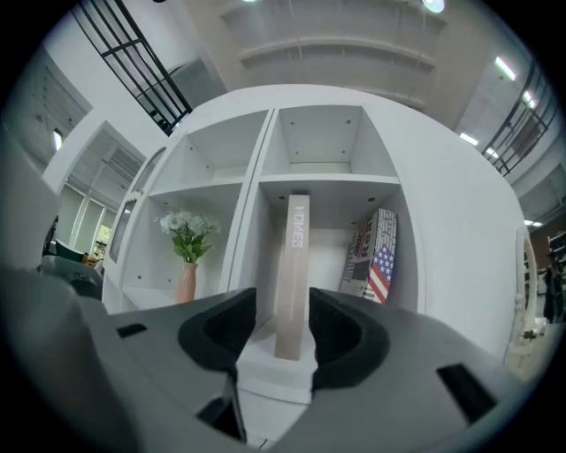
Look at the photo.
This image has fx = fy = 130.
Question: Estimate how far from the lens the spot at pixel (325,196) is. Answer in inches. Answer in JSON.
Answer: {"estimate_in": 10.0}

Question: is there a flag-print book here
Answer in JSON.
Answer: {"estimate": true}

